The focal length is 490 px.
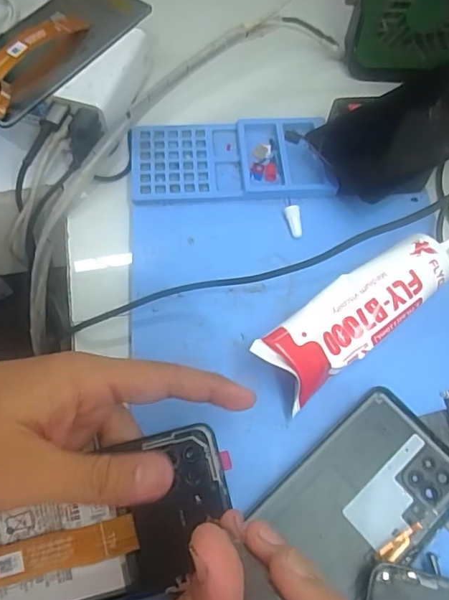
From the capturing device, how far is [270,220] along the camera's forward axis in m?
0.353

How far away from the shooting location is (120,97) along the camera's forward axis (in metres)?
0.370

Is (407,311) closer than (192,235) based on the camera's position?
Yes

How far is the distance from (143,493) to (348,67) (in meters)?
0.389

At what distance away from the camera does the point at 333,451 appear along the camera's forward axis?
0.941 feet

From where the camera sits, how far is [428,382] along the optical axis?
1.009 ft

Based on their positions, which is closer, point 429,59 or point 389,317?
point 389,317

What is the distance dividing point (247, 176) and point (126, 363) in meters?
0.183

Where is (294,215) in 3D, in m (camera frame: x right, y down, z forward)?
(0.050, -0.060, 0.347)

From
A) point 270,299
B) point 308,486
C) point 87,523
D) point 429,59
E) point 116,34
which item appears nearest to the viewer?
point 87,523

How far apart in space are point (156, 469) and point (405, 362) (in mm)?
172

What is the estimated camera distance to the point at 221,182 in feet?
1.189

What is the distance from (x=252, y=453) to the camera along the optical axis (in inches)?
11.27

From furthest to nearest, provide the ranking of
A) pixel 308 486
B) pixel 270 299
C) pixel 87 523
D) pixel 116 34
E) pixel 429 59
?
pixel 429 59
pixel 116 34
pixel 270 299
pixel 308 486
pixel 87 523

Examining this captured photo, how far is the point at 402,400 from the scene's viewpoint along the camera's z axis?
300 mm

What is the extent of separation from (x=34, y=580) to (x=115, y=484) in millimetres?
74

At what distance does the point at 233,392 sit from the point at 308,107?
0.938ft

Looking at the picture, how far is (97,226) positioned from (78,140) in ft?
0.204

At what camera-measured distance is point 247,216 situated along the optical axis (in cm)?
35.3

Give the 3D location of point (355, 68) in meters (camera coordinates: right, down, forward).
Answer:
(0.116, -0.206, 0.429)

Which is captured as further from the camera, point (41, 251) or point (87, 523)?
point (41, 251)

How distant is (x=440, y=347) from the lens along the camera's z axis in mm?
317

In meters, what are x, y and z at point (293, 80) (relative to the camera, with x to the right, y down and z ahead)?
(0.061, -0.194, 0.429)
